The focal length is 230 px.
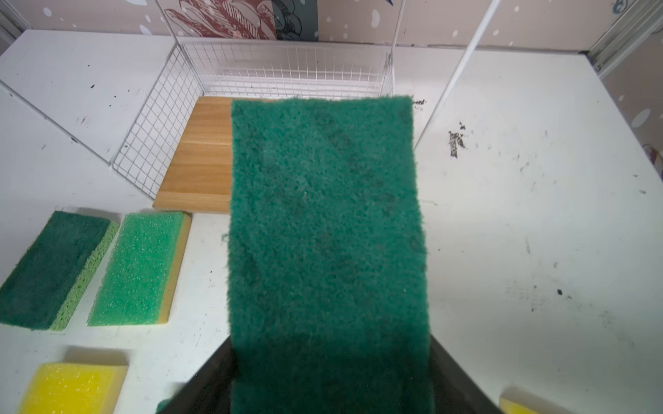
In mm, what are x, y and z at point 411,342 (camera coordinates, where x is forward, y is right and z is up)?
(75, 26, -42)

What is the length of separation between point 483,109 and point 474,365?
13.91 inches

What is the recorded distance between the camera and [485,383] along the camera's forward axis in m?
0.231

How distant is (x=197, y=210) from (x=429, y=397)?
0.301 meters

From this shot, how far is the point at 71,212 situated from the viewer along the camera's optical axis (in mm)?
304

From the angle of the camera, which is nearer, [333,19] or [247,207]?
[247,207]

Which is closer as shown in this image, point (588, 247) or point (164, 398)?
point (164, 398)

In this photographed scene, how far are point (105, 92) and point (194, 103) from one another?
16.0 cm

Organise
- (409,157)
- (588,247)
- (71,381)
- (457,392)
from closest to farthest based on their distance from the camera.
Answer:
1. (457,392)
2. (409,157)
3. (71,381)
4. (588,247)

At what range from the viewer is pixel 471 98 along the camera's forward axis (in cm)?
39.7

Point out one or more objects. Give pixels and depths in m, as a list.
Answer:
- dark green sponge (326, 222): 0.081 m
- bottom board (204, 161): 0.321 m

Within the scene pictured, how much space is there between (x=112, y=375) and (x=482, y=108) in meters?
0.574

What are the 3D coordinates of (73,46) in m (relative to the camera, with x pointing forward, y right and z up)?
(0.449, -0.497, 0.284)

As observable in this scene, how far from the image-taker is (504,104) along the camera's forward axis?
39.2 centimetres

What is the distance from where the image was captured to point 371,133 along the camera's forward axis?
0.278ft

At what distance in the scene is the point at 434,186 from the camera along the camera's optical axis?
1.065ft

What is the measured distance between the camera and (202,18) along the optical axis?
1.541ft

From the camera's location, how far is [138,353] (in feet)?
0.786
